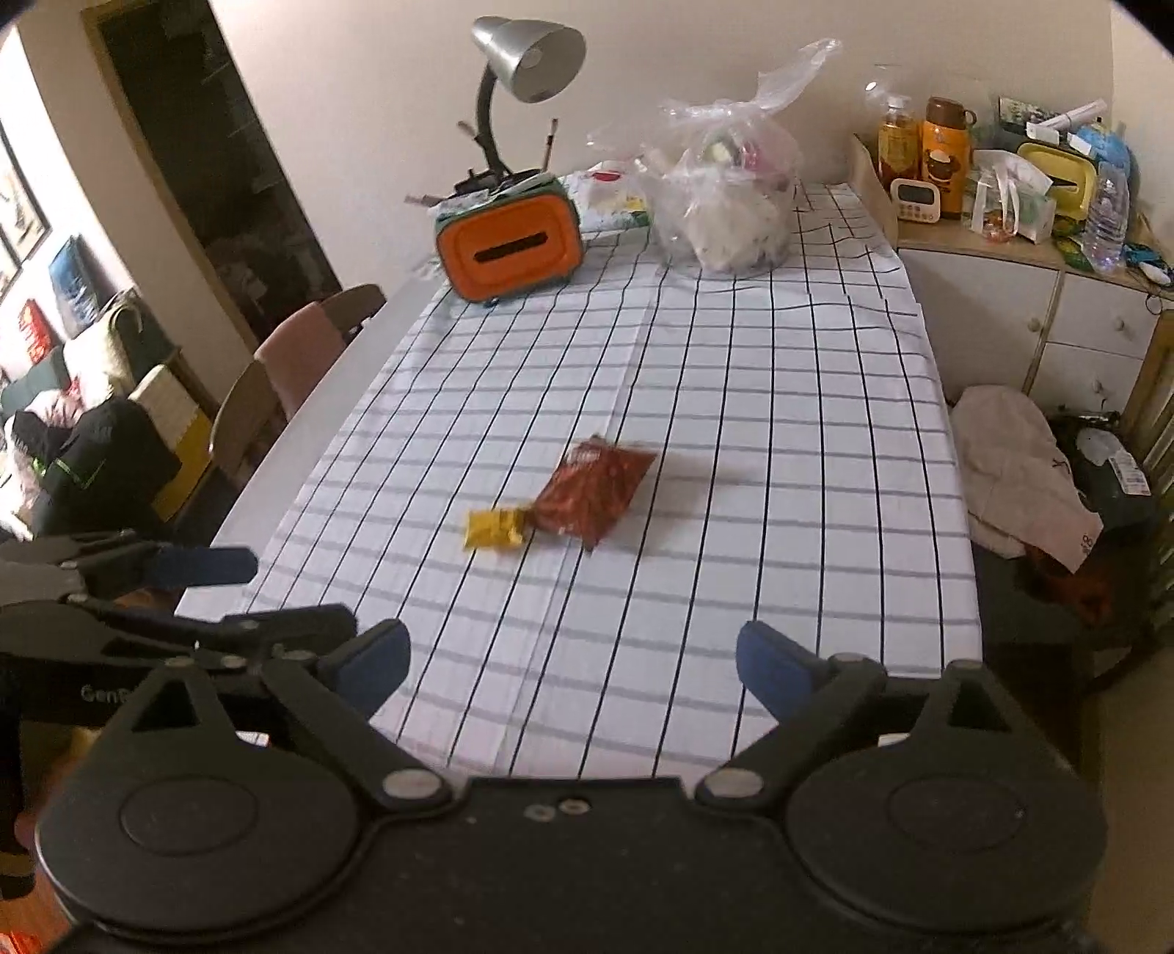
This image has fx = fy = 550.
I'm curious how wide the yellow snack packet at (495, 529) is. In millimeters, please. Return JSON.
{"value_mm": 38}
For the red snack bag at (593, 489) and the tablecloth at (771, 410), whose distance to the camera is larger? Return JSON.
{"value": "tablecloth"}
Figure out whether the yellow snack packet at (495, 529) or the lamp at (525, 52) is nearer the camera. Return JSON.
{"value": "yellow snack packet"}
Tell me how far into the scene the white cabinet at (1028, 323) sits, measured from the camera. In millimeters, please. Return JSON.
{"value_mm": 598}
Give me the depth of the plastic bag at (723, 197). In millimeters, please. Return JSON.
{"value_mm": 563}
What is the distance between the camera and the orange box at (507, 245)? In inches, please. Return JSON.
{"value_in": 25.9}
